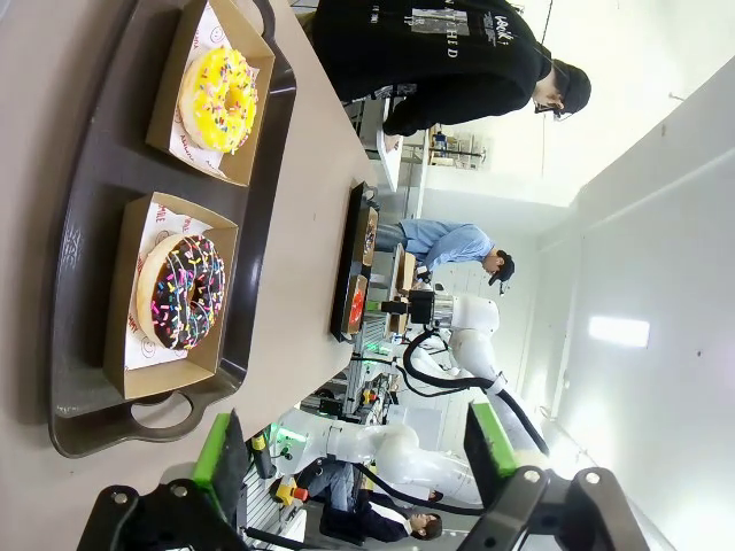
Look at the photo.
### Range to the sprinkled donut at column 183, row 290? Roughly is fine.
~29 cm.

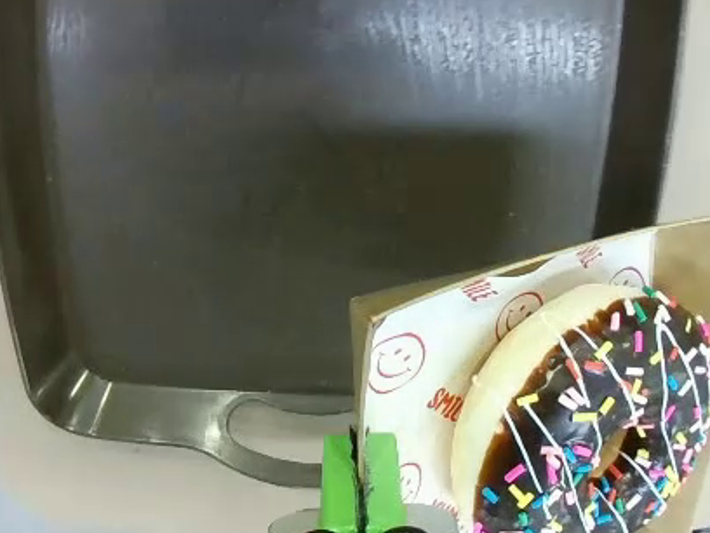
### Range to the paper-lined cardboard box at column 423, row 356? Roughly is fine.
~16 cm.

